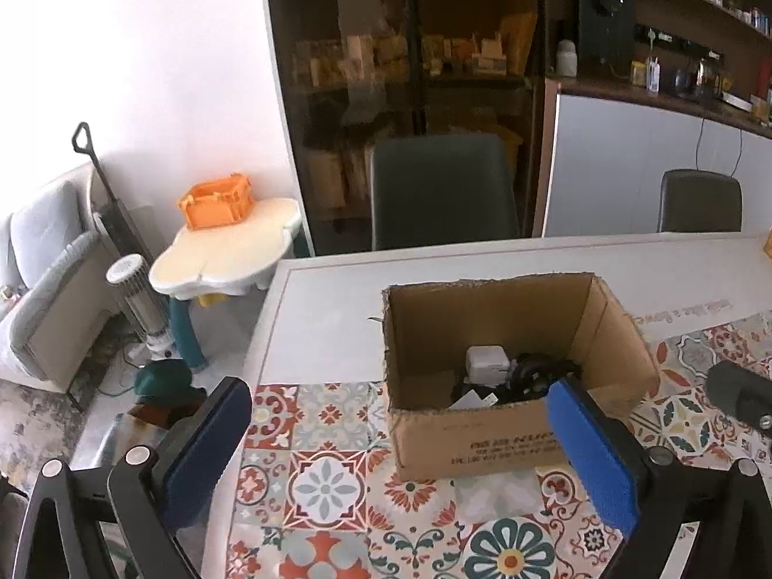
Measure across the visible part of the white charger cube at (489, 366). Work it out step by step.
Real span ~ 5.3 cm
Endpoints: (465, 366), (513, 366)
Span in pixels = 513 - 465 = 48 px
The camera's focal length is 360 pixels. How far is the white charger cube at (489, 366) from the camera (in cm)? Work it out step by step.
Depth = focal length * real span / span in pixels = 360 * 5.3 / 48 = 39.8 cm
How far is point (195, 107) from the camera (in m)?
1.275
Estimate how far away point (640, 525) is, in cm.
4.7
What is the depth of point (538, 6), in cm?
82.3
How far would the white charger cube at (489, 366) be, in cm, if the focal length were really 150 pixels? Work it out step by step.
Depth = focal length * real span / span in pixels = 150 * 5.3 / 48 = 16.6 cm
